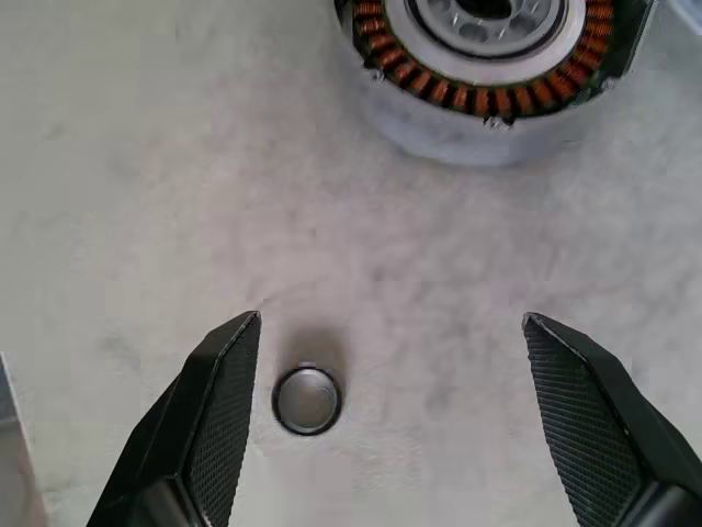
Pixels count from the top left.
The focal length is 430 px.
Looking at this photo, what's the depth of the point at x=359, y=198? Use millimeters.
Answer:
163
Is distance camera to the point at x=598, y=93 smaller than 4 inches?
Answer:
No
